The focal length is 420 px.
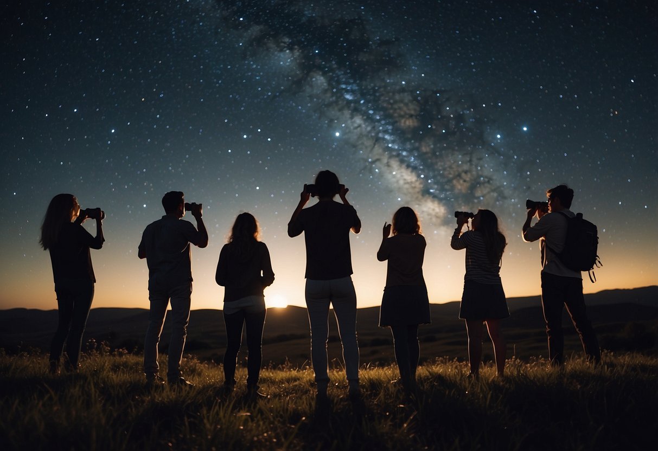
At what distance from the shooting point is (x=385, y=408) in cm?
370

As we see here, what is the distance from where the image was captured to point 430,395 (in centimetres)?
373

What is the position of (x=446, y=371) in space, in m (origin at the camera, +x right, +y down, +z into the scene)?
(1.57, 1.94, 5.64)

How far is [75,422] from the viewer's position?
9.00 ft

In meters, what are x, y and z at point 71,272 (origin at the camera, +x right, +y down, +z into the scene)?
(-3.19, 0.59, 5.26)

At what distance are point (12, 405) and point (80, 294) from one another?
6.68 ft

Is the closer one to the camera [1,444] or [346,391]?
[1,444]

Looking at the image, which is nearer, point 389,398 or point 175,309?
point 389,398

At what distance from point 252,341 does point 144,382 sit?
4.20 feet

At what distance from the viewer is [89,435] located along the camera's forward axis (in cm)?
265

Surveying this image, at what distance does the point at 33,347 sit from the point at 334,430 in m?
7.67

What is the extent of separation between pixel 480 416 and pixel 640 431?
4.08ft

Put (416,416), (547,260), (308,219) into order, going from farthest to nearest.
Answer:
(547,260) > (308,219) > (416,416)

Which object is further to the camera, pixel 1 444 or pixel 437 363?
pixel 437 363

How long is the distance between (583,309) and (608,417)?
1.99 m

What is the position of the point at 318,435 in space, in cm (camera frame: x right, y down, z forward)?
(-8, 151, 305)

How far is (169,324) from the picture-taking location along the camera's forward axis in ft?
16.1

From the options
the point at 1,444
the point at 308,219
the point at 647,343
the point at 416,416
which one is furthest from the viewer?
the point at 647,343

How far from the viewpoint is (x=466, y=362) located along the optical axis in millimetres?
7078

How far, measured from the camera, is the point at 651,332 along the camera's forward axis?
1235 inches

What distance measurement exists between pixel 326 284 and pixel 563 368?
2.98 m

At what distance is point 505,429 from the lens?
10.2 ft

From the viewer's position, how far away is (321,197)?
14.7ft
